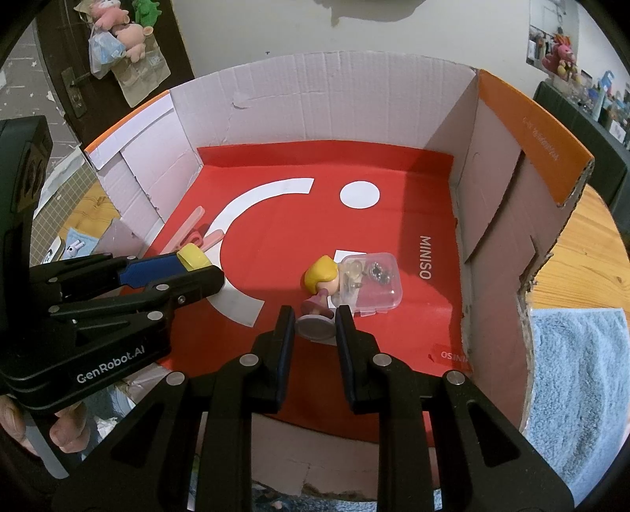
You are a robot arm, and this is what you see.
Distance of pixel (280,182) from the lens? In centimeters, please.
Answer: It's roughly 21.3 centimeters from the lens.
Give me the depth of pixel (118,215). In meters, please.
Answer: It's roughly 0.159 meters from the lens.
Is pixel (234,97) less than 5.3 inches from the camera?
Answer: nope
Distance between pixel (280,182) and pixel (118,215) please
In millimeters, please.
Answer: ~152 millimeters
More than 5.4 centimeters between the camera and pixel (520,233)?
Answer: yep
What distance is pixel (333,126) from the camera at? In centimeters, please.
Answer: 18.3 centimeters.
